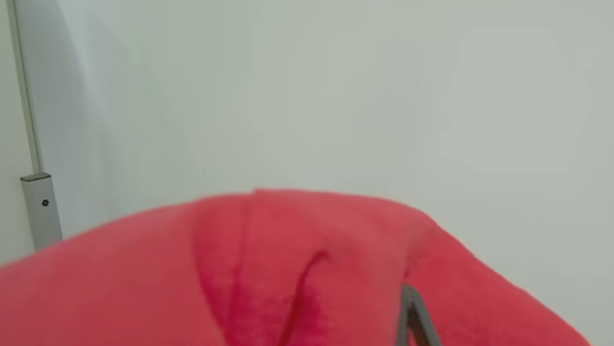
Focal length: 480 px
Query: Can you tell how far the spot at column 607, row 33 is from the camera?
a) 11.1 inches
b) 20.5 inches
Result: b
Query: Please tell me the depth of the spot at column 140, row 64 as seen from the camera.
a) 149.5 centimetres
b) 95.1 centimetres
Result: b
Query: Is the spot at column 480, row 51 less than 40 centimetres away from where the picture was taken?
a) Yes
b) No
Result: b
